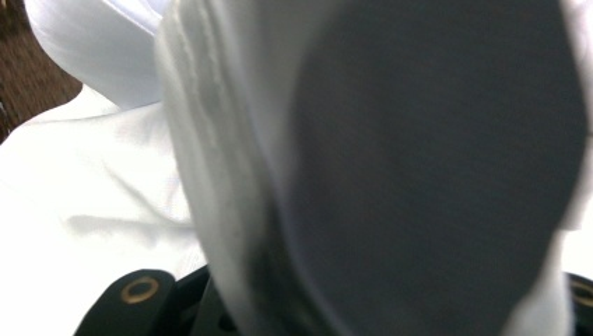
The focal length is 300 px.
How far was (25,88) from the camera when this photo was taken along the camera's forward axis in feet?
0.834

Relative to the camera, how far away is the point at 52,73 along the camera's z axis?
0.256 meters

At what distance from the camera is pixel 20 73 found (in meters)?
0.255

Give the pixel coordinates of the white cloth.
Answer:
(105,182)
